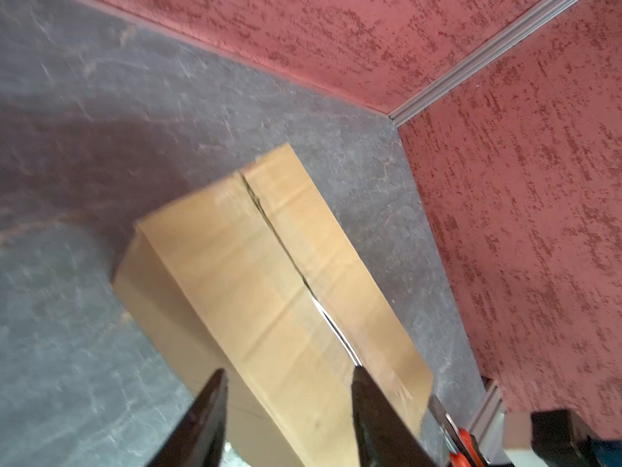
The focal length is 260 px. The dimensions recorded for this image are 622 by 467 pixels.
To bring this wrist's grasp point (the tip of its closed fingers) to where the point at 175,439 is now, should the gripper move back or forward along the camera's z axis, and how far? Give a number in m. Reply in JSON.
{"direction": "back", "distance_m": 0.032}

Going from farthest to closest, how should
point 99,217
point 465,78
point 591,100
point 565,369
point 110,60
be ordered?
point 465,78 → point 565,369 → point 591,100 → point 110,60 → point 99,217

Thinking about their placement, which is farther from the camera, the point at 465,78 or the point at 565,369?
the point at 465,78

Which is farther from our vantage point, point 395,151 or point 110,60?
point 395,151

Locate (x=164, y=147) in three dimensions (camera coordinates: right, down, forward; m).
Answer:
(-0.181, -0.099, 0.308)

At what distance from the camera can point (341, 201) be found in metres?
0.515

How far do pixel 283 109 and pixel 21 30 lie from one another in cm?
33.9

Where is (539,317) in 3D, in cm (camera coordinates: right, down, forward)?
(52.2, 18.0, 65.0)

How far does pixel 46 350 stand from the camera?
0.641 feet

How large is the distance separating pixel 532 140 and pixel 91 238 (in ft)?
2.746

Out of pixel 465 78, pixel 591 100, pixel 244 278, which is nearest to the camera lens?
pixel 244 278

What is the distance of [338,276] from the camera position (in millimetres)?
206

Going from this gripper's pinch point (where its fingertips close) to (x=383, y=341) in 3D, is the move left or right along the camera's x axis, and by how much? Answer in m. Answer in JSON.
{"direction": "right", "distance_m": 0.066}

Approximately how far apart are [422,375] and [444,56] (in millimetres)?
692

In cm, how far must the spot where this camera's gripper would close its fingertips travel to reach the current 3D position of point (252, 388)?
5.7

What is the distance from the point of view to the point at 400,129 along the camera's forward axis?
0.848 metres

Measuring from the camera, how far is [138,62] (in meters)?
0.316

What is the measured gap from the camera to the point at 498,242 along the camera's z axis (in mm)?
693

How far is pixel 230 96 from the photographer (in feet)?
1.315

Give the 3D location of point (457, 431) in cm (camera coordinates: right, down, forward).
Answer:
(12.8, 16.3, 24.4)

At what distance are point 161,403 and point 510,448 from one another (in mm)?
285

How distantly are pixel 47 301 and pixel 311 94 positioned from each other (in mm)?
525

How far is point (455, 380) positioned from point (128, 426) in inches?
24.49

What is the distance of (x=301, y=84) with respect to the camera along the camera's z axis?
53.4 centimetres

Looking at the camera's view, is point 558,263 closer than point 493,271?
Yes

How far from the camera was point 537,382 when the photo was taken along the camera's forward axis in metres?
0.665

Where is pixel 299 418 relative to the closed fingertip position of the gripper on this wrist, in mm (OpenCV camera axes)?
(2, 48, 56)
